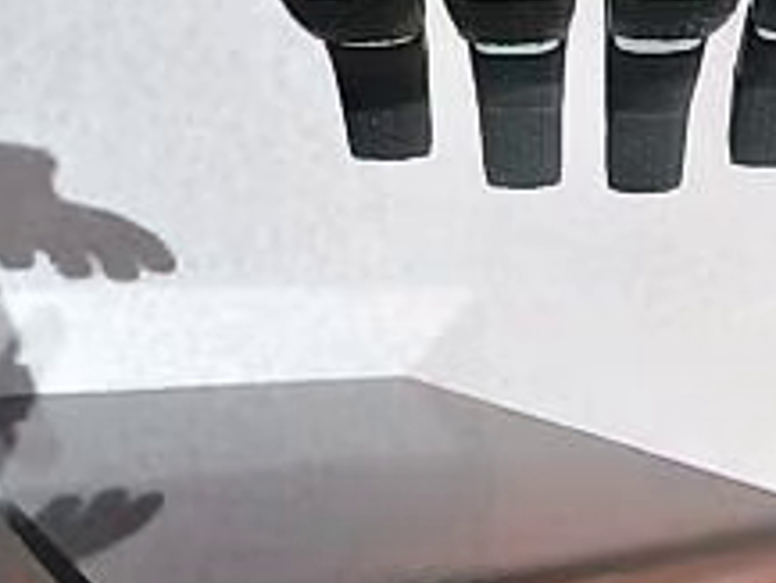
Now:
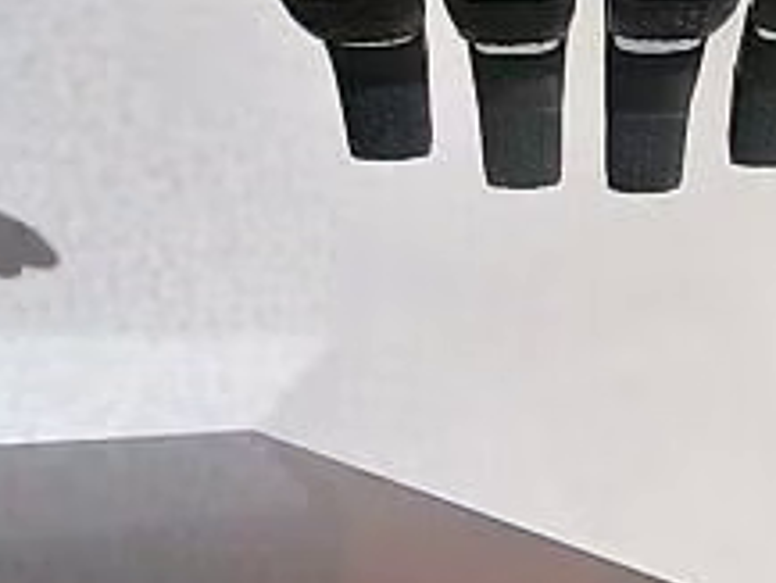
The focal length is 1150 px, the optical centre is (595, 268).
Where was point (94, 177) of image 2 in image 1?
[256, 138]
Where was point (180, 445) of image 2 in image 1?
[342, 389]
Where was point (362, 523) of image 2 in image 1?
[513, 453]
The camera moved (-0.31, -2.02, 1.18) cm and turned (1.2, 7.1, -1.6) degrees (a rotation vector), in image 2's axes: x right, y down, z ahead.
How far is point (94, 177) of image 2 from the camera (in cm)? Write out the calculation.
Same point in image 1: (256, 138)
Lens distortion: small
Corrected for the turn = (256, 138) rotated by (-1.2, -7.1, 1.6) degrees = (99, 145)
Shift in y = 145 − 177 = -32 px
Pixels from centre = 145 − 268 = -123 px
Depth = (focal length × move down − pixels from centre × move ahead) ÷ shift = (1150 × (-2.02) − (-123) × 1.18) ÷ (-32) = (-2323 − (-145.14)) ÷ (-32) = -2177.86 ÷ (-32) = 68.1 cm
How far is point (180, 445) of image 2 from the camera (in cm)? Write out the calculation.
Same point in image 1: (342, 389)
Lens distortion: small
Corrected for the turn = (342, 389) rotated by (-1.2, -7.1, 1.6) degrees = (183, 409)
Shift in y = 409 − 445 = -36 px
Pixels from centre = 409 − 268 = 141 px
Depth = (focal length × move down − pixels from centre × move ahead) ÷ shift = (1150 × (-2.02) − 141 × 1.18) ÷ (-36) = (-2323 − 166.38) ÷ (-36) = -2489.38 ÷ (-36) = 69.1 cm
